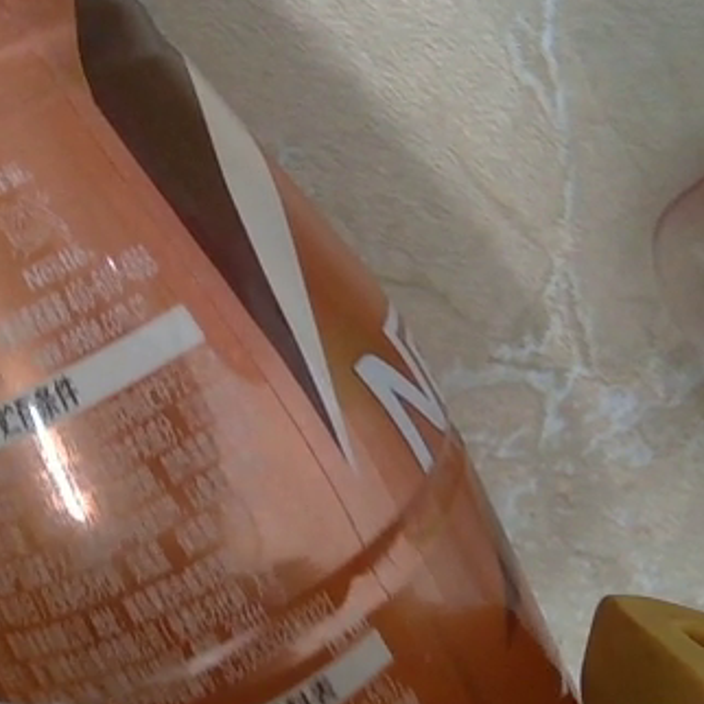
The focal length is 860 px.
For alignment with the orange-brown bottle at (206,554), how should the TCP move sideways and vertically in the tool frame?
Translate 0 cm left and 3 cm up.
